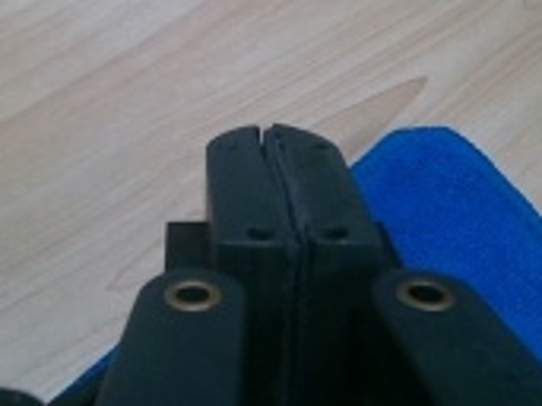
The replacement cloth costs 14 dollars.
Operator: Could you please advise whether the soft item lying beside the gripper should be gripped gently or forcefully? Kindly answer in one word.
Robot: Gently
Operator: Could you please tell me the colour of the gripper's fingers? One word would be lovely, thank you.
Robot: Black
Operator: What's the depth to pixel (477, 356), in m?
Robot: 0.068
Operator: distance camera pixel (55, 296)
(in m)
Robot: 0.183
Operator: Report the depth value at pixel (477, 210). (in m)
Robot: 0.215
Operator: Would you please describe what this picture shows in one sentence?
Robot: The picture shows a black two-fingered gripper with its jaws together, above a blue cloth lying on a light wood-grain surface.
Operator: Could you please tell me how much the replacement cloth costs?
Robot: The replacement cloth costs 14 dollars.
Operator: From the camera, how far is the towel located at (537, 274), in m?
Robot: 0.208
